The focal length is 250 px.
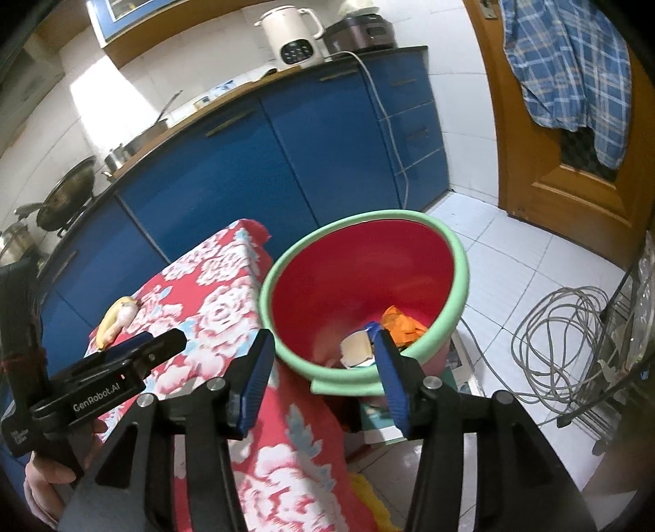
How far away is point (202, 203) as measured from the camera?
61.6 cm

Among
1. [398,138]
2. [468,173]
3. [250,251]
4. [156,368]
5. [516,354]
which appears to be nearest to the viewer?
[156,368]

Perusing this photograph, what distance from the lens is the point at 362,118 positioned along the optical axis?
74.1 centimetres

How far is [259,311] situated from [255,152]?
20.76 inches

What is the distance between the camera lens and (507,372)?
531 mm

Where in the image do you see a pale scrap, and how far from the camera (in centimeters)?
(358, 348), 42.1 centimeters

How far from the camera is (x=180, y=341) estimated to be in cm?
16.3

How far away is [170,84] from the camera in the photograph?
70.3 centimetres

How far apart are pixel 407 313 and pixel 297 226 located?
49.4cm

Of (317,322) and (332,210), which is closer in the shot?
(317,322)

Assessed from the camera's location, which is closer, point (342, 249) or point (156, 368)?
point (156, 368)

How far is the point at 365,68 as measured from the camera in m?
0.606

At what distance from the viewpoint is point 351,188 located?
33.51 inches

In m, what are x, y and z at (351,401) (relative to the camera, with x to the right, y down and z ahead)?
(0.047, 0.237, 0.413)

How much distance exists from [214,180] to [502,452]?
728 mm

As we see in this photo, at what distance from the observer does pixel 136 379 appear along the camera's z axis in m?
0.101

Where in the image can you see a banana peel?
(116,317)

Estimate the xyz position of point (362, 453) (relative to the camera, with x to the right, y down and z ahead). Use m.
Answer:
(0.094, 0.472, 0.523)

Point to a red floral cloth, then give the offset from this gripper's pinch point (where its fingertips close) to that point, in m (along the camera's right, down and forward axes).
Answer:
[213, 310], offset (-0.149, 0.016, 0.176)

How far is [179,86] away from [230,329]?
1.119 m

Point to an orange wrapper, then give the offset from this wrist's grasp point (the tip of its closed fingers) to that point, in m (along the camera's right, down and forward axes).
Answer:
(403, 327), offset (0.135, 0.062, 0.289)

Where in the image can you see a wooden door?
(573,172)
